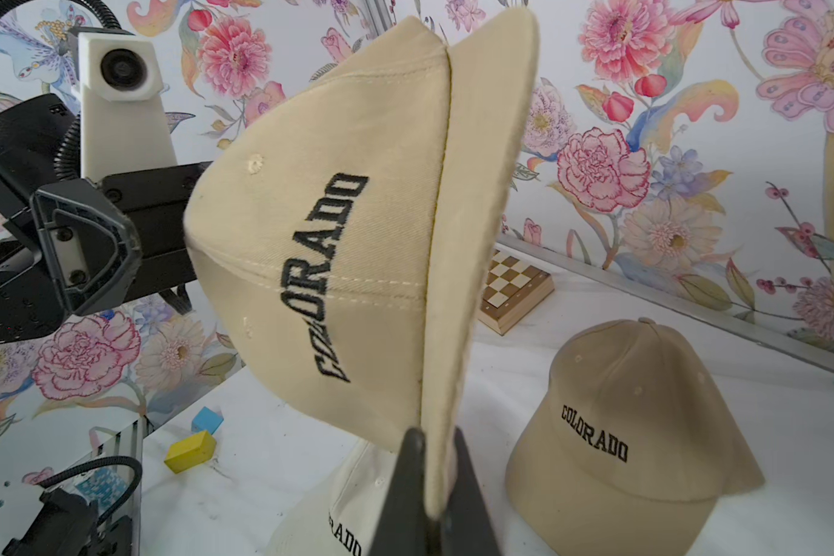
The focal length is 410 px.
Planning a pinch grasp on the tan cap @ [632, 450]: how wide is it?
Answer: approximately 0.214 metres
In this image, which is closer: the wooden chessboard or the soft cream fabric cap @ [320, 541]?
Answer: the soft cream fabric cap
